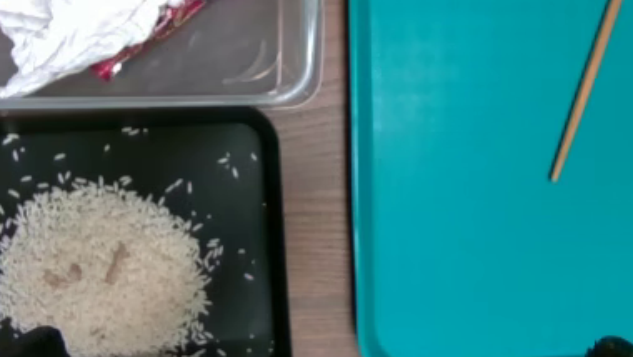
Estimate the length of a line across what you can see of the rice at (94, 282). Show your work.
Physical span ≈ 13.1 cm
Opposite edges: (9, 241), (193, 330)
Span in the image = sqrt((193 - 9)^2 + (330 - 241)^2) = 204 px
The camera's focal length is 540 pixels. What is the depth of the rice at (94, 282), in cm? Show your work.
Depth = focal length * physical span / span in the image = 540 * 13.1 / 204 = 34.7 cm
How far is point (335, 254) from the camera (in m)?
0.374
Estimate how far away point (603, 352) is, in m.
0.091
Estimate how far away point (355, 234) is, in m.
0.361
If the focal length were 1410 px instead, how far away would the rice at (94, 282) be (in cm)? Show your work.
Depth = focal length * physical span / span in the image = 1410 * 13.1 / 204 = 90.5 cm
